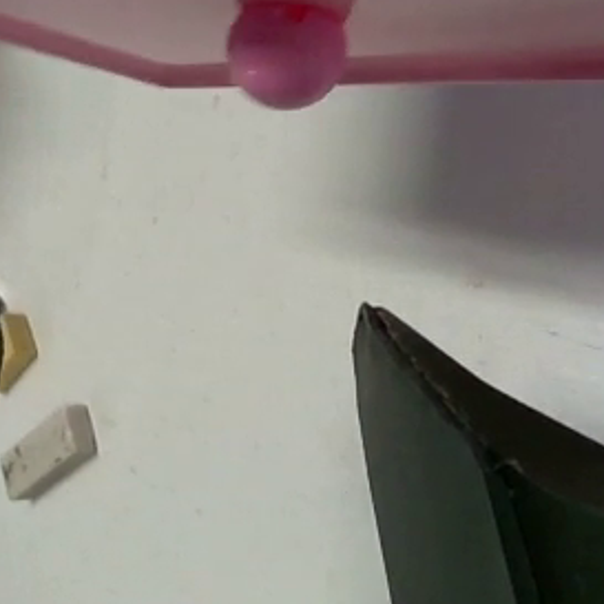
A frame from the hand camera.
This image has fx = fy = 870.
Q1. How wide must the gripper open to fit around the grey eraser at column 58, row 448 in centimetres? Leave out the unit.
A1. 2.3

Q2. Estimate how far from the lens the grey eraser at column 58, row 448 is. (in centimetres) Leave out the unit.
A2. 35.0

